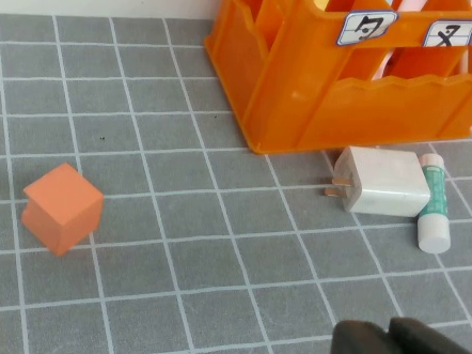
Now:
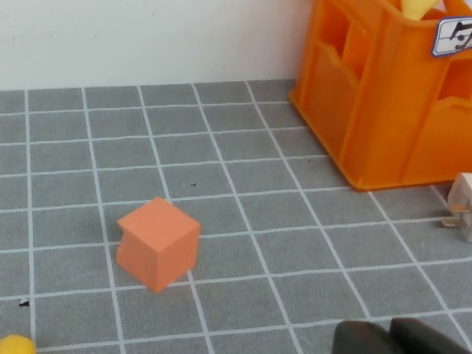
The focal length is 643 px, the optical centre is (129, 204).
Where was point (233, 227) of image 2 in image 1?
[136, 187]
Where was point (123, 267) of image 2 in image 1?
[28, 228]
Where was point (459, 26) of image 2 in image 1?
[365, 20]
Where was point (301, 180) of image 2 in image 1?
[205, 138]
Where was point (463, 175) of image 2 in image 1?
[351, 149]
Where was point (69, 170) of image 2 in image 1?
out of view
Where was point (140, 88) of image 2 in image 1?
[56, 19]
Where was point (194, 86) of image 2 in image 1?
[112, 20]
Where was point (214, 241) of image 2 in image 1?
[117, 202]
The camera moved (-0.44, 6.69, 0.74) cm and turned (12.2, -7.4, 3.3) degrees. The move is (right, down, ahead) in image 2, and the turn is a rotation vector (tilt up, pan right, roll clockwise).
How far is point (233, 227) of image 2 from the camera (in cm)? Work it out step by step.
Same point in image 1: (136, 187)
Lens distortion: small
With the camera's turn undone = (136, 187) rotated by (-12.2, 7.4, -3.3) degrees = (224, 323)
Parallax in y = 323 − 227 = 96 px
Pixels from centre = 323 − 204 = 119 px
Depth = (focal length × move down − pixels from centre × move ahead) ÷ parallax = (643 × 6.69 − 119 × 0.74) ÷ 96 = (4301.67 − 88.06) ÷ 96 = 4213.61 ÷ 96 = 43.9 cm
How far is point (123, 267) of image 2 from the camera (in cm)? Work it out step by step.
Same point in image 1: (28, 228)
Lens distortion: small
With the camera's turn undone = (28, 228) rotated by (-12.2, 7.4, -3.3) degrees = (116, 371)
Parallax in y = 371 − 267 = 104 px
Pixels from centre = 371 − 204 = 167 px
Depth = (focal length × move down − pixels from centre × move ahead) ÷ parallax = (643 × 6.69 − 167 × 0.74) ÷ 104 = (4301.67 − 123.58) ÷ 104 = 4178.09 ÷ 104 = 40.2 cm
